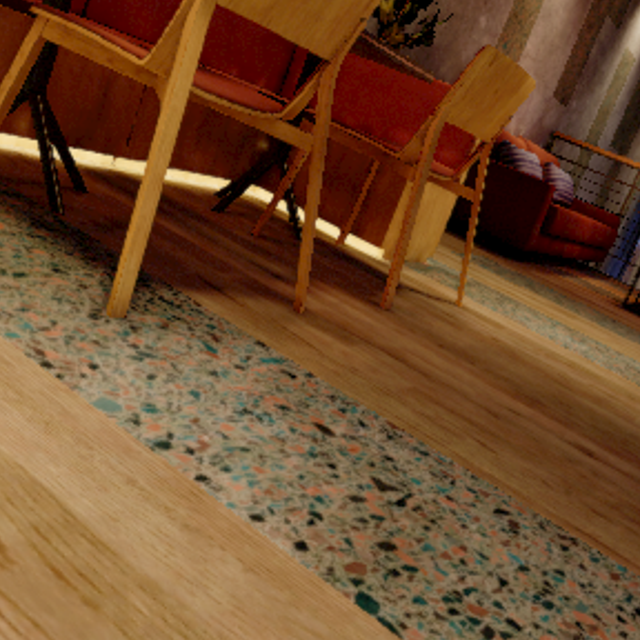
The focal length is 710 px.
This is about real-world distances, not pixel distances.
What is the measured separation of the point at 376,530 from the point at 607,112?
823 cm

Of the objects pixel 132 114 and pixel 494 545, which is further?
pixel 132 114

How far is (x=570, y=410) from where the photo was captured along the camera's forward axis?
1872 mm

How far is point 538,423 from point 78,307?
1.03 metres

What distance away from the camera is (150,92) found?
269cm

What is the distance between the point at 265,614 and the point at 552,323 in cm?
253

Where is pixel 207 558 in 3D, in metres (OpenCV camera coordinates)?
(-0.11, 0.27, 0.84)

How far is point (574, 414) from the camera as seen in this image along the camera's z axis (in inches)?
72.7

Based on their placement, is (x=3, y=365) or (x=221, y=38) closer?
(x=3, y=365)

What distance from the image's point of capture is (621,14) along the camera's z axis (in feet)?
22.8

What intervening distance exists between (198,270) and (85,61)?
1.01 meters

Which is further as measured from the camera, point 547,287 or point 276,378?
point 547,287

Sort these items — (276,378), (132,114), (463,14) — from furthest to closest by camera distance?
1. (463,14)
2. (132,114)
3. (276,378)

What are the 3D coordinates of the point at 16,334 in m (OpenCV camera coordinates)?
(-0.45, 0.02, 1.22)

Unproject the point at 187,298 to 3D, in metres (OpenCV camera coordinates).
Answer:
(-0.27, -0.05, 1.66)

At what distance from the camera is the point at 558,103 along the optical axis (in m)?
6.76

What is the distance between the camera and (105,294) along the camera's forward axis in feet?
4.98

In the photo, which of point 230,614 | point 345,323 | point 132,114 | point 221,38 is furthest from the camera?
point 221,38

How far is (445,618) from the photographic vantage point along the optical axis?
2.83 ft

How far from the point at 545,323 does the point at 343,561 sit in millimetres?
2299

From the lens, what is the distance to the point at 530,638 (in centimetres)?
87

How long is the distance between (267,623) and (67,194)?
165 centimetres

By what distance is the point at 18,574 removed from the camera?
0.75 meters
